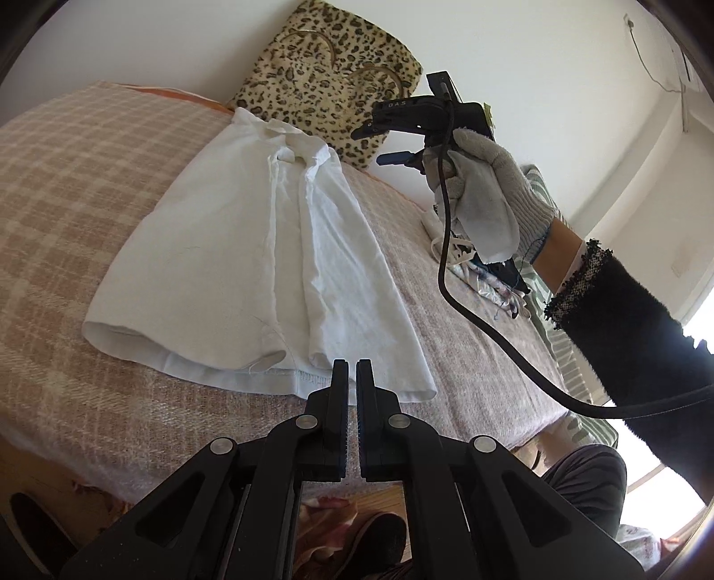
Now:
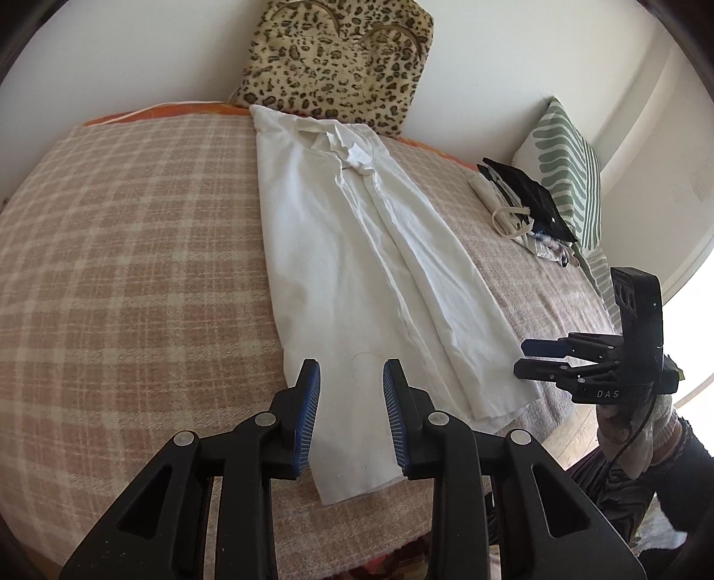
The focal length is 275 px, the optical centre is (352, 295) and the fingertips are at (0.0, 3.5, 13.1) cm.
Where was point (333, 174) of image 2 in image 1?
[269, 154]
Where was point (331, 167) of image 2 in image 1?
[271, 151]
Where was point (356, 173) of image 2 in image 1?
[297, 166]
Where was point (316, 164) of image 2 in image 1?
[260, 147]
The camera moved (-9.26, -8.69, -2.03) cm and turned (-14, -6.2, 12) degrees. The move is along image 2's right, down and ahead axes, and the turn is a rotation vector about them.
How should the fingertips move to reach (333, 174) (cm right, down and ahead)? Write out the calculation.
In image 1: (269, 154)
Lens distortion: too large to triangulate
Depth ≈ 28.4 cm
Right of the camera ≈ -2.1 cm
Down from the camera ≈ -13.5 cm
From the fingertips = (right, down, depth) − fingertips = (-2.1, -13.5, 28.4) − (0.0, 3.5, 13.1) = (-2.1, -17.0, 15.3) cm
Between the fingers? no
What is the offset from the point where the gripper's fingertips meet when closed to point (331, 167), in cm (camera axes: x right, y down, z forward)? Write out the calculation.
In image 1: (271, 151)
Lens distortion: too large to triangulate
Depth ≈ 29.0 cm
Right of the camera ≈ -2.4 cm
Down from the camera ≈ -14.6 cm
From the fingertips = (right, down, depth) − fingertips = (-2.4, -14.6, 29.0) − (0.0, 3.5, 13.1) = (-2.4, -18.1, 15.9) cm
Between the fingers? no
